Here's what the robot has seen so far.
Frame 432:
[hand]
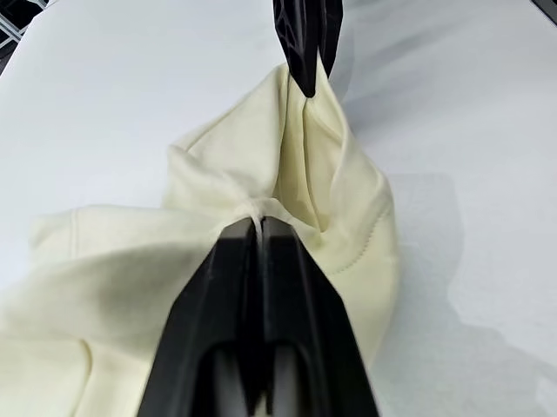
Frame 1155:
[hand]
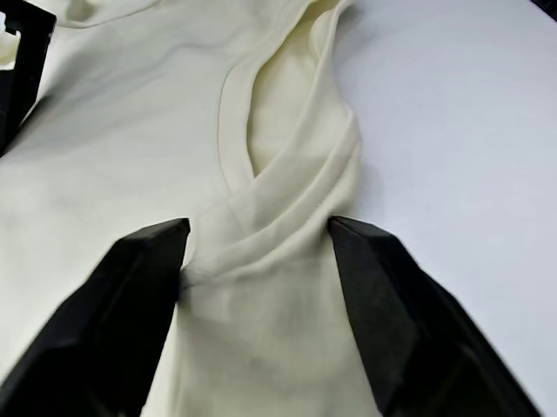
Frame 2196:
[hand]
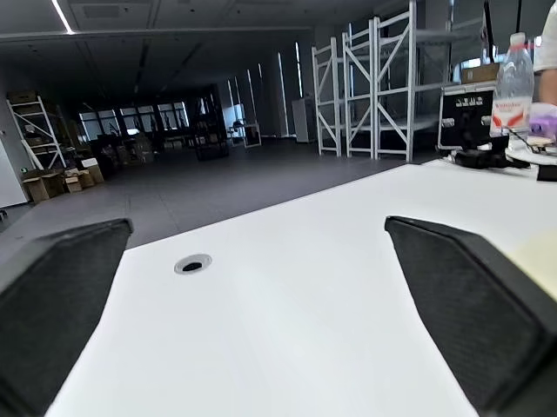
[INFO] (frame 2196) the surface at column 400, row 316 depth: 0.281 m
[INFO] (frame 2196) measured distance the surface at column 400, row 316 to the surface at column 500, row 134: 0.748 m
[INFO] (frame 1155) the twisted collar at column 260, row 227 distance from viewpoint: 0.098 m
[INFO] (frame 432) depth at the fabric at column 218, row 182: 0.133 m
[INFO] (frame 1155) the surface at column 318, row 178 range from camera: 0.103 m
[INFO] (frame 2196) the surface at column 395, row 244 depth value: 0.093 m
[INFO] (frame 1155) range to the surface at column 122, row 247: 0.067 m
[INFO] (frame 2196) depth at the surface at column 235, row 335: 0.282 m
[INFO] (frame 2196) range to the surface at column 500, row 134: 0.732 m
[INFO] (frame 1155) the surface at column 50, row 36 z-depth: 0.163 m
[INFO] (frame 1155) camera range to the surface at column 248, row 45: 0.169 m
